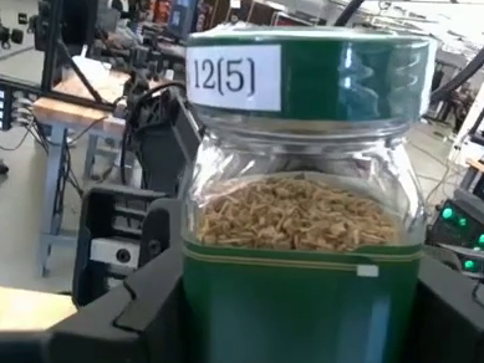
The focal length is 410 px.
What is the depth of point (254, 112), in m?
0.060
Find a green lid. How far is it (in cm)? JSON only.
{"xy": [334, 73], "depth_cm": 5.6}
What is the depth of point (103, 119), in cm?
167.4
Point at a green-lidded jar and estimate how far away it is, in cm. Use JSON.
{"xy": [309, 96], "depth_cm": 5.7}
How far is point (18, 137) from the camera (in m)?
3.070
